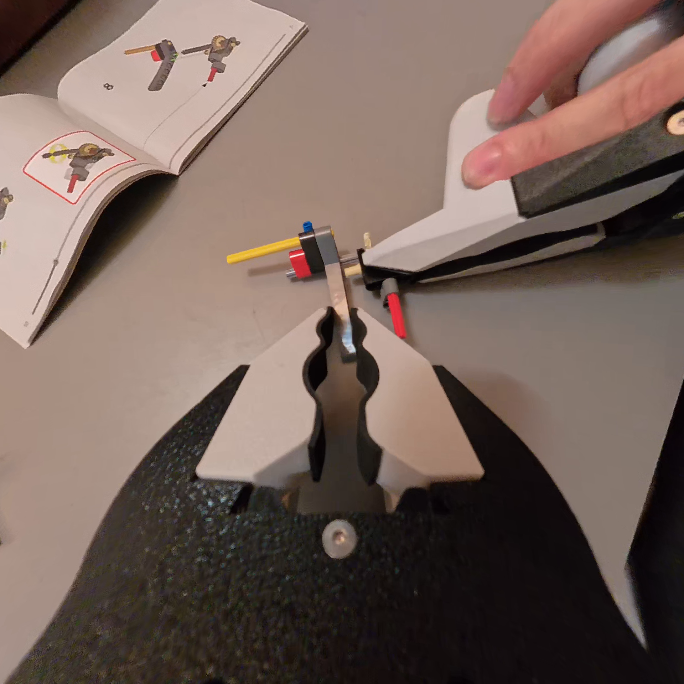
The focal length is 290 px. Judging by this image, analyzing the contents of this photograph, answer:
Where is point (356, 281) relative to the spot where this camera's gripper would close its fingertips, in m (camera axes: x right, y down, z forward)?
(0.008, -0.019, 0.006)

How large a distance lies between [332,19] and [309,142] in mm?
101

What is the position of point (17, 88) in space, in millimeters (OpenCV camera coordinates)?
(-217, -169, 192)

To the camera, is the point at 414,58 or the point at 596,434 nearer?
the point at 596,434

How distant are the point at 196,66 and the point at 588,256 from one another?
10.66 inches

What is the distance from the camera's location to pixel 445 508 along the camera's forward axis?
0.059 meters

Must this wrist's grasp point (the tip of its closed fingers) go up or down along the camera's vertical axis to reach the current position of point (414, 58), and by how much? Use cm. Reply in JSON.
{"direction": "up", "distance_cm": 17.2}

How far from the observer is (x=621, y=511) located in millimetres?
131

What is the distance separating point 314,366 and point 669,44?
134 mm

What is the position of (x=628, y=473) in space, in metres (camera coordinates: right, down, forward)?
(0.134, 0.062, 0.135)

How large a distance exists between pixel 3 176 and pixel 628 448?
1.143 ft

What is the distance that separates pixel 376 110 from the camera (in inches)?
7.14

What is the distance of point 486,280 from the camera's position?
0.514ft

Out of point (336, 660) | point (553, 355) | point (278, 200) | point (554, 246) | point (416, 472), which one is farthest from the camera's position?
point (278, 200)

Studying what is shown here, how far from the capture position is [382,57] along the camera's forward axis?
0.190 m

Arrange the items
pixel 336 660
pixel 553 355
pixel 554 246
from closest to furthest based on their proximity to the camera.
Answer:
pixel 336 660 < pixel 554 246 < pixel 553 355

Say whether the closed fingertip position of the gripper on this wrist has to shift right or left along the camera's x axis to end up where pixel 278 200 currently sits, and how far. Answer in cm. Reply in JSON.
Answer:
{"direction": "left", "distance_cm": 3.8}

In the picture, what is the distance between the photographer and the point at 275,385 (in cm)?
8.8

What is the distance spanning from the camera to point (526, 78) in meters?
0.096

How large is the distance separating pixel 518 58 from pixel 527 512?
135 millimetres

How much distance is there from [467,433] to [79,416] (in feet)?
0.599

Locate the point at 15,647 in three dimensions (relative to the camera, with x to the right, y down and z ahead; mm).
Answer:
(-144, 135, 127)

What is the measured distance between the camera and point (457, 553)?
0.048 meters

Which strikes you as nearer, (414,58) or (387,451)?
(387,451)

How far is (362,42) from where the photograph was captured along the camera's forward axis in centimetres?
19.3

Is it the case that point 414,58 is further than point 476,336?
Yes

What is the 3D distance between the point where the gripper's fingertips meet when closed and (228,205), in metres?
0.097
